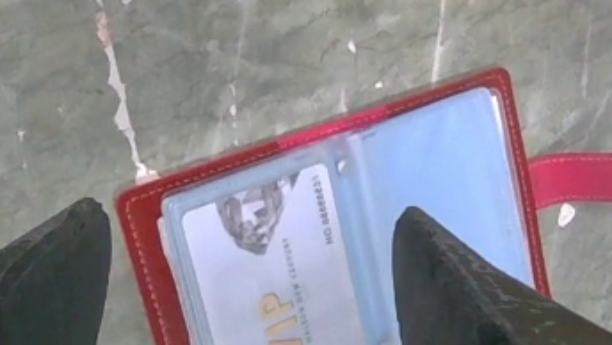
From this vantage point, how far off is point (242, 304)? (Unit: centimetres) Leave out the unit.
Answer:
25.1
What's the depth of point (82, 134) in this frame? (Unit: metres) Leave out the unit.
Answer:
0.233
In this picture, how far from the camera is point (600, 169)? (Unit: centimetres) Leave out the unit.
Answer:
30.5
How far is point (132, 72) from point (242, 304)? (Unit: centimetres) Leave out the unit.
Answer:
8.3
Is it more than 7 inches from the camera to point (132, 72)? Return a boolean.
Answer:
True
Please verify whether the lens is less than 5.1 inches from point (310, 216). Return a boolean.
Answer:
False
